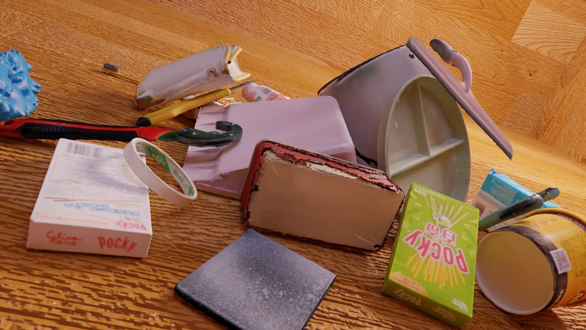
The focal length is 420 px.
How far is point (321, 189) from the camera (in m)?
0.419
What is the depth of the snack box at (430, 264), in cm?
45.8
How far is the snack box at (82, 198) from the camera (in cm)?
37.8
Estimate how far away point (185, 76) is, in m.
0.609
